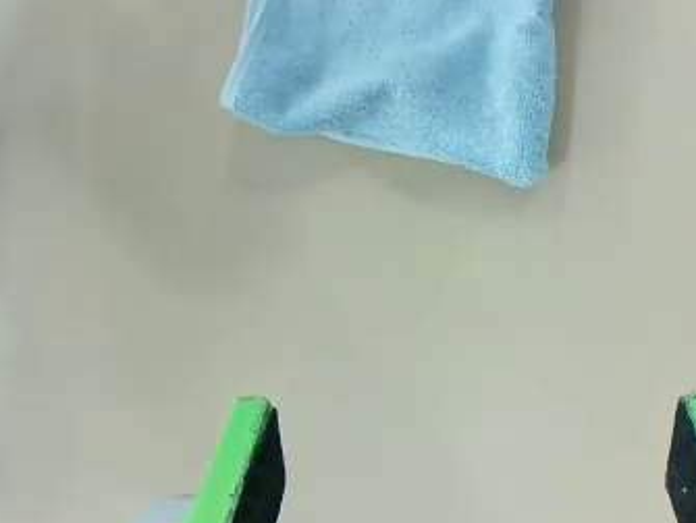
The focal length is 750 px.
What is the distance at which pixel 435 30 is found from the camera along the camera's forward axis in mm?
353

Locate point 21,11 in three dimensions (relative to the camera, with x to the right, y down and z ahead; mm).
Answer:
(-252, -184, 513)

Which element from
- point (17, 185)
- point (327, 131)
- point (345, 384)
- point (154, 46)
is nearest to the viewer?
point (327, 131)

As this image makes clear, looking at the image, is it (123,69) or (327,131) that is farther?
(123,69)

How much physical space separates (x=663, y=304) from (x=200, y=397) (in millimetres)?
280

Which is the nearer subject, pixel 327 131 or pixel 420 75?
pixel 420 75

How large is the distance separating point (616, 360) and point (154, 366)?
0.286 meters

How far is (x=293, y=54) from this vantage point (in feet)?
1.230

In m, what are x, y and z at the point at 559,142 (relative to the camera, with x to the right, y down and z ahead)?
(0.101, -0.057, 0.348)

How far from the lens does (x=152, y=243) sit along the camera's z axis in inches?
18.36

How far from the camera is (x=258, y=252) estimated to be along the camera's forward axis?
1.413 feet

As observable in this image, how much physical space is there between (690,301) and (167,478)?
1.134ft

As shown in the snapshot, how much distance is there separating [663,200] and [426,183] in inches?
4.71

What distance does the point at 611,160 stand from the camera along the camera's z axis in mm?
338

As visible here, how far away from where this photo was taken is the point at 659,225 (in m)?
0.330

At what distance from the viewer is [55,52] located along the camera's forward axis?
49.7cm

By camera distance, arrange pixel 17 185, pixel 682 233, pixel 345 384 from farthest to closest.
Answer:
pixel 17 185 > pixel 345 384 > pixel 682 233

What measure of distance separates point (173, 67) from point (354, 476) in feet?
0.876

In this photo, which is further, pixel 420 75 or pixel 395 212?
pixel 395 212

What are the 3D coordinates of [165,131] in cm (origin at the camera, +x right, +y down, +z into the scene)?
(-11.5, -7.9, 45.5)

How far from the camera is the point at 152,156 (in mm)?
461

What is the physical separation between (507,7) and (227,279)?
22.4cm

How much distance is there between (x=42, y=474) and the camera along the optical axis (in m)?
0.545
